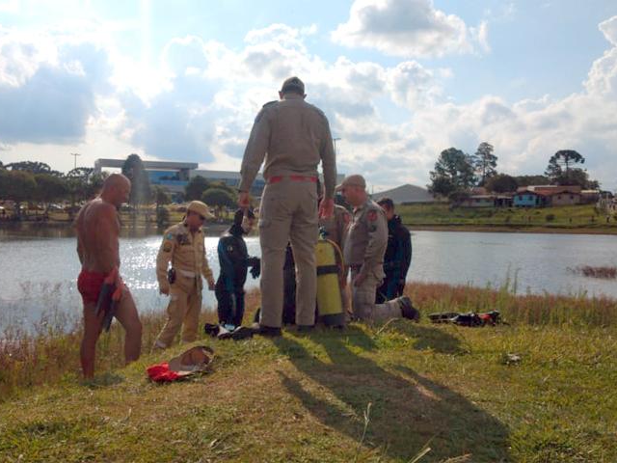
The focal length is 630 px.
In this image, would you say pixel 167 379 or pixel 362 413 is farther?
pixel 167 379

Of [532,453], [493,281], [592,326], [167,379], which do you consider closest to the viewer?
[532,453]

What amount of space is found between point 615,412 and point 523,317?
23.0 feet

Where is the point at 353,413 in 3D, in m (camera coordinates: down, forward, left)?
(1.10, 3.80, -0.27)

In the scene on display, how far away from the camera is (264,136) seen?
5.91m

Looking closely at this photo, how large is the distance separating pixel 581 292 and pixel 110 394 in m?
13.7

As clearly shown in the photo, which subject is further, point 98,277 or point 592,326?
point 592,326

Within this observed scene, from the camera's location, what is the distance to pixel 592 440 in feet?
11.3

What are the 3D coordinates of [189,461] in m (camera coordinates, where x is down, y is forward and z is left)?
(1.15, 3.12, 0.60)

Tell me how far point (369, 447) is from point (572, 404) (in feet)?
5.33

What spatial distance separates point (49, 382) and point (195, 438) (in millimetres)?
4636

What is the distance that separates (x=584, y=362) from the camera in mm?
5267

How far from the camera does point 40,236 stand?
4790 centimetres

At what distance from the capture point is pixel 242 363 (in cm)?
521

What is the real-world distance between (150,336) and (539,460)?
28.4 ft

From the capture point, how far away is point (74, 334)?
38.2 feet

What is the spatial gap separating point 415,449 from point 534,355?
2.44 m

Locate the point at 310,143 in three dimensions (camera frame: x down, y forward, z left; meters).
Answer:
(-0.85, 6.06, -0.02)

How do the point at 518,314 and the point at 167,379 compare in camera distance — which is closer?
the point at 167,379

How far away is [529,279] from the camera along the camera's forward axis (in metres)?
28.1

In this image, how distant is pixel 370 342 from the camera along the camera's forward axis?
6058 mm

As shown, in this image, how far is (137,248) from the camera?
118 ft

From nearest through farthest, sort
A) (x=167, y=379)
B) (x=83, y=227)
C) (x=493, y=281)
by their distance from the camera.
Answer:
(x=167, y=379) → (x=83, y=227) → (x=493, y=281)
